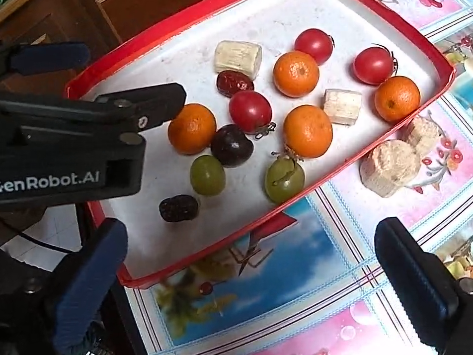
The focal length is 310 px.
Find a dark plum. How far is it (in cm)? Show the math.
Position in the image: (232, 145)
Opposite edges: (216, 132), (245, 161)
Size in the image = sqrt((245 - 216)**2 + (161 - 132)**2) = 41 px
True size ~ 2.8 cm
Distance = focal length * true size / size in the image = 310 * 2.8 / 41 = 21.2 cm
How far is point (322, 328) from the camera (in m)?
0.155
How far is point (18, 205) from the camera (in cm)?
7.0
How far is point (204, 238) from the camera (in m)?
0.187
